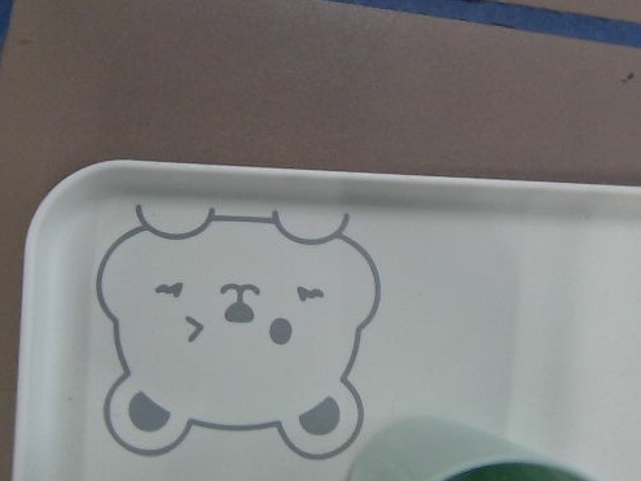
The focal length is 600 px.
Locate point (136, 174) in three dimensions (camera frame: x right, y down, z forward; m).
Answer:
(-0.066, -0.024, 0.213)

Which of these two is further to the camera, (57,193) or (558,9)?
(558,9)

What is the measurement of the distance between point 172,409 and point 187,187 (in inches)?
3.16

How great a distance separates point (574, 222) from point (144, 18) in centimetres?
18.0

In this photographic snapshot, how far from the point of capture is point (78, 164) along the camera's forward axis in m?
0.218

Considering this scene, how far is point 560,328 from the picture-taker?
229 mm

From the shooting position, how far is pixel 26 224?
21.6 centimetres

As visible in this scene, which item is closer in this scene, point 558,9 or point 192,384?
point 192,384

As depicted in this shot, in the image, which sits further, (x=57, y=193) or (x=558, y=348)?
(x=558, y=348)

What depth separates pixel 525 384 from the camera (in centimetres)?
22.7

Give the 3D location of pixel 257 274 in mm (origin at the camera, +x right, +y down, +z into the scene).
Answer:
(-23, 12, 220)

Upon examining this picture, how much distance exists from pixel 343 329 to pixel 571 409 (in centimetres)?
9.2

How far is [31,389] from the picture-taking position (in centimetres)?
20.8

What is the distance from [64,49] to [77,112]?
2.4 centimetres

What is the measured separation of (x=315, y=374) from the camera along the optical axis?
0.724ft

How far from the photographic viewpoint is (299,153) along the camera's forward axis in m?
0.225

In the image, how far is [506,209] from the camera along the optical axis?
0.229 m

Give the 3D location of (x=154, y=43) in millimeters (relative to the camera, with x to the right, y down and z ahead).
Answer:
(-62, -74, 223)

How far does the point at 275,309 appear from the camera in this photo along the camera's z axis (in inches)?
8.68

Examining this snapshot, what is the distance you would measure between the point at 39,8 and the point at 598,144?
0.717 feet

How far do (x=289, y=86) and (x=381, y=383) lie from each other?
0.382 ft
